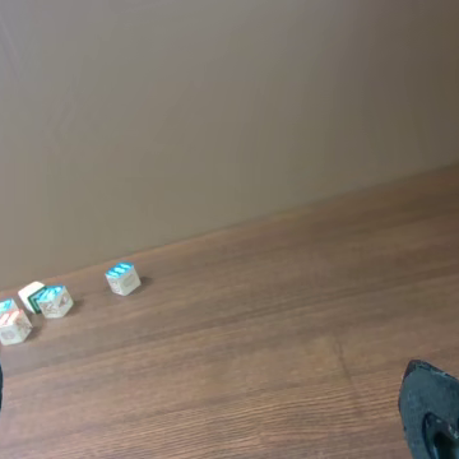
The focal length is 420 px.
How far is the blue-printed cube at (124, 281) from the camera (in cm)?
55.1
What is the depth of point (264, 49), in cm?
54.1
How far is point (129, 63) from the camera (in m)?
0.55
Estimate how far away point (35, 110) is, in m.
0.57
